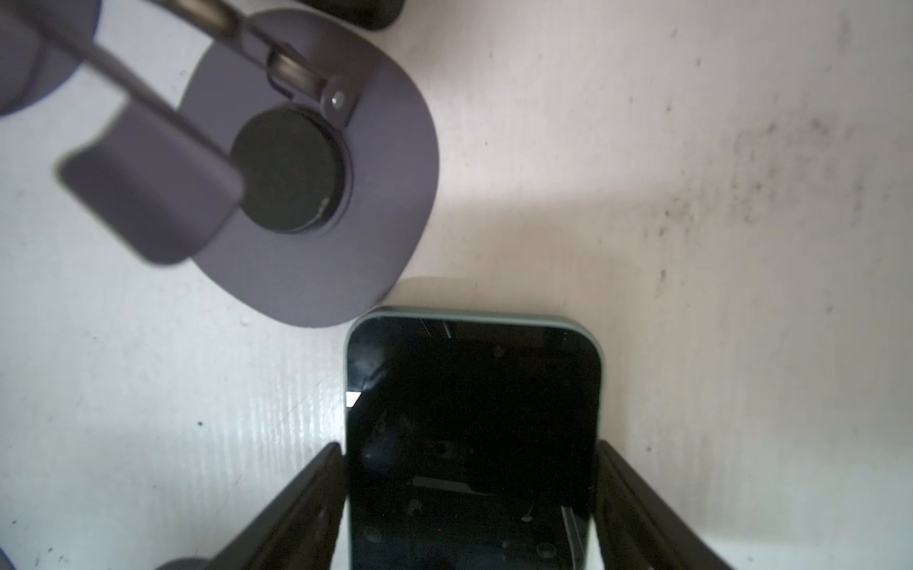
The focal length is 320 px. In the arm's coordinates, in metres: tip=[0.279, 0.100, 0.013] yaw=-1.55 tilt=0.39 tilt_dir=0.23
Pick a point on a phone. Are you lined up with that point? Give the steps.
Phone: at (472, 444)
Where the gripper would land: (465, 459)
Error right in the picture ≈ 0.002 m
Error up in the picture ≈ 0.004 m
Picture right, in the arm's axes = (cos(yaw), sin(yaw)) = (cos(-1.55), sin(-1.55)) = (0.021, -1.000)
Picture up, in the arm's axes = (-sin(yaw), cos(yaw)) = (1.000, 0.021)
Move = error right × picture right + error up × picture up = 0.002 × (0.021, -1.000) + 0.004 × (1.000, 0.021) = (0.004, -0.002) m
Target = tip + move = (0.279, 0.100) + (0.004, -0.002) = (0.283, 0.098) m
Length of the move = √(0.004² + (-0.002)²) = 0.004 m
Lined up (within 0.02 m)? 0.004 < 0.02, so yes
